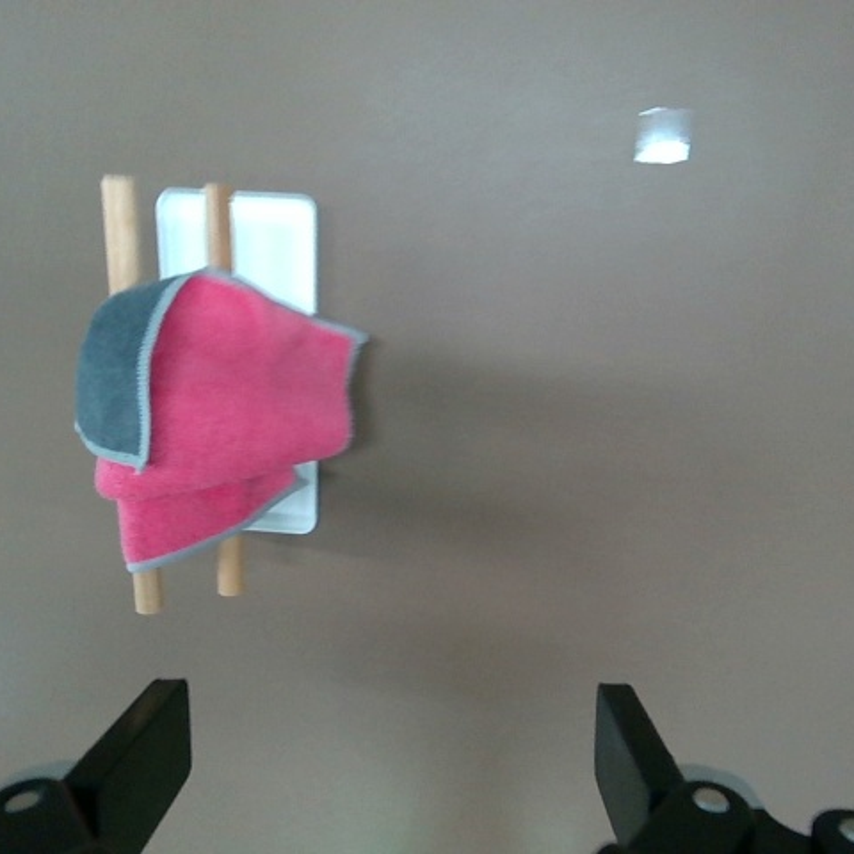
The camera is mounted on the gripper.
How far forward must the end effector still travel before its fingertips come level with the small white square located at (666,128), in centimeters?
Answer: about 28.7 centimeters
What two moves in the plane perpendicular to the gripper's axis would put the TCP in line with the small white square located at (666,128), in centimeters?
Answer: right 15.2 centimeters and up 23.0 centimeters
